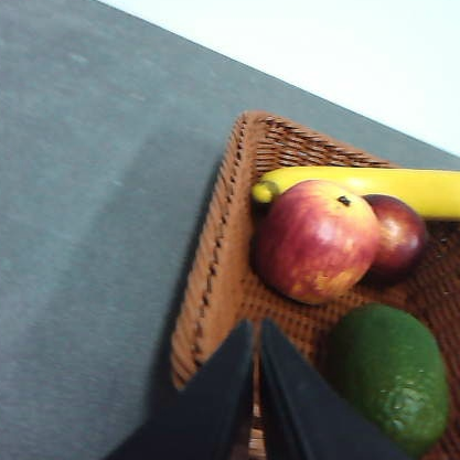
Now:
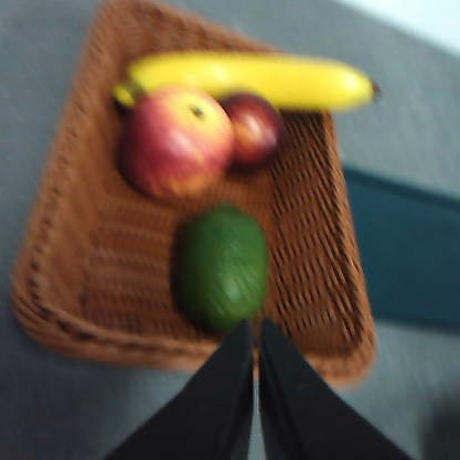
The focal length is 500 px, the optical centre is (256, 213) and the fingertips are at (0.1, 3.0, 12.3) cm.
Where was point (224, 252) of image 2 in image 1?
[393, 348]
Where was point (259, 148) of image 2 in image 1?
[403, 249]
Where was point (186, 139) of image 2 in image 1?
[336, 227]
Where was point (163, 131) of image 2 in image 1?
[312, 218]
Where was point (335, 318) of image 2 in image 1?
out of view
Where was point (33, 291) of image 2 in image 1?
[196, 358]
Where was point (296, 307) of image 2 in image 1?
out of view
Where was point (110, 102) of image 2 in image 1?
[249, 201]
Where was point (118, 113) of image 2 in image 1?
[253, 215]
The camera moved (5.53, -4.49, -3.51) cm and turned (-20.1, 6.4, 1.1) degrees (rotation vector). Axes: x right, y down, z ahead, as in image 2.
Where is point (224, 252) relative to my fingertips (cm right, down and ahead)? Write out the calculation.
Match in image 1: (393, 348)
Lens distortion: small
Without the rotation = (393, 348) rotated by (20.1, -6.4, -1.1) degrees = (332, 166)
Shift in x = 332 - 224 = 108 px
Pixels from centre = 332 - 256 = 76 px
Depth = (focal length * move right - pixels from centre * move ahead) / shift = (500 * 5.53 - 76 * (-3.51)) / 108 = (2765 - (-266.76)) / 108 = 3031.76 / 108 = 28.1 cm
Right of the camera = (x - centre x) * depth / focal length = (224 - 256) * 28.1 / 500 = -1.8 cm
Down from the camera = (y - centre y) * depth / focal length = (252 - 213) * 28.1 / 500 = 2.2 cm
Offset = (right, down, depth) - fingertips = (-1.8, 2.2, 28.1) - (0.1, 3.0, 12.3) = (-1.9, -0.8, 15.8) cm
Between the fingers? no
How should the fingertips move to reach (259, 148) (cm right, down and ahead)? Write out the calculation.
Match in image 1: (403, 249)
Lens distortion: small
Without the rotation = (403, 249) rotated by (20.1, -6.4, -1.1) degrees = (347, 69)
Shift in x = 347 - 259 = 88 px
Pixels from centre = 347 - 256 = 91 px
Depth = (focal length * move right - pixels from centre * move ahead) / shift = (500 * 5.53 - 91 * (-3.51)) / 88 = (2765 - (-319.41)) / 88 = 3084.41 / 88 = 35.1 cm
Right of the camera = (x - centre x) * depth / focal length = (259 - 256) * 35.1 / 500 = 0.2 cm
Down from the camera = (y - centre y) * depth / focal length = (148 - 213) * 35.1 / 500 = -4.6 cm
Offset = (right, down, depth) - fingertips = (0.2, -4.6, 35.1) - (0.1, 3.0, 12.3) = (0.1, -7.6, 22.8) cm
Between the fingers? no
